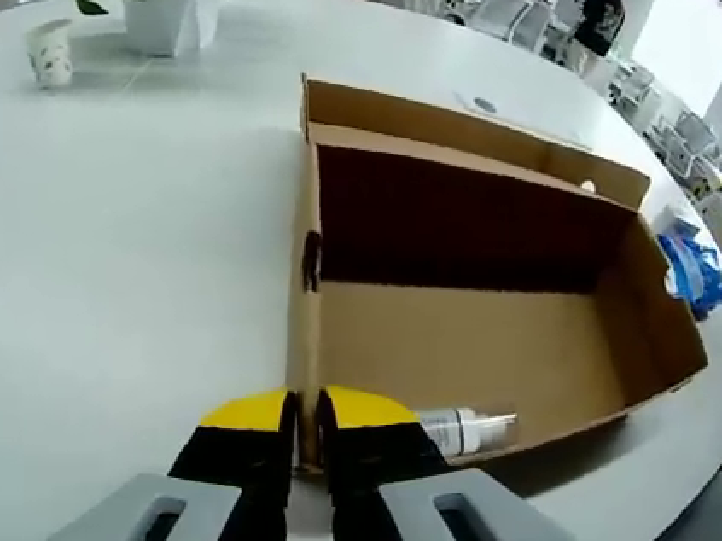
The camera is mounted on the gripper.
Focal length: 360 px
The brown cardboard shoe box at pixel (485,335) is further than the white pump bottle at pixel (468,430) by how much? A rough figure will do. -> approximately 7 centimetres
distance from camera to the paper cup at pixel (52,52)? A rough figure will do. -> approximately 25 centimetres
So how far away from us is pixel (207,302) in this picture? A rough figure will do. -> approximately 21 centimetres
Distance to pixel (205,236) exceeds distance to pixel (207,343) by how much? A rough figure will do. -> approximately 4 centimetres
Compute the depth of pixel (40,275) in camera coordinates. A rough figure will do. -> approximately 18 centimetres
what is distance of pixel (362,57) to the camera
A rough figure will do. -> approximately 50 centimetres
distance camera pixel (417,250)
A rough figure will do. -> approximately 25 centimetres
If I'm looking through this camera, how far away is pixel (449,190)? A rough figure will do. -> approximately 21 centimetres
